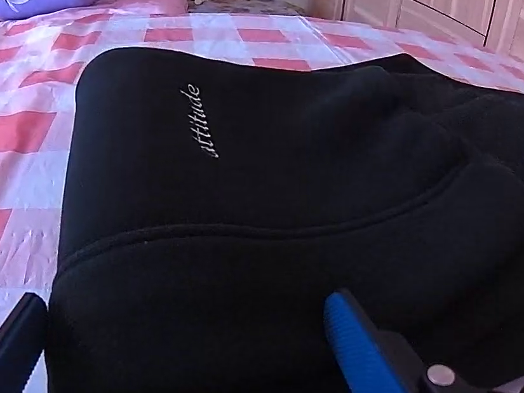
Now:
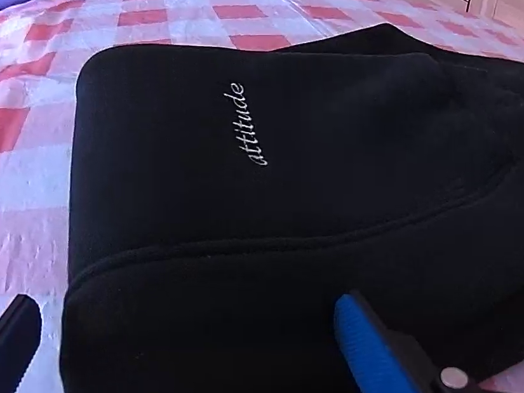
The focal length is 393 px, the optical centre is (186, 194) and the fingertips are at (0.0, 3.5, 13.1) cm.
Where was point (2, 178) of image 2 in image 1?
[26, 177]
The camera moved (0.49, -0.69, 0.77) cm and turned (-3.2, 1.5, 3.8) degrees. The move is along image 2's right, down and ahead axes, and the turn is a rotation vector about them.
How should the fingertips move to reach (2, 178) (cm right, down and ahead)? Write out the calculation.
Same point in image 1: (26, 177)
Lens distortion: significant, but it mostly cancels in the depth
Without the rotation = (26, 177) rotated by (3.2, -1.5, -3.8) degrees = (12, 166)
Parallax in y = 166 - 178 = -12 px
Pixels from centre = 166 - 194 = -28 px
Depth = (focal length * move down - pixels from centre * move ahead) / parallax = (393 * (-0.69) - (-28) * 0.77) / (-12) = (-271.17 - (-21.56)) / (-12) = -249.61 / (-12) = 20.8 cm
Right of the camera ≈ -10.6 cm
Down from the camera ≈ -0.9 cm
From the fingertips = (right, down, depth) - fingertips = (-10.6, -0.9, 20.8) - (0.0, 3.5, 13.1) = (-10.6, -4.4, 7.7) cm
If I closed now, would that point be between the fingertips? no
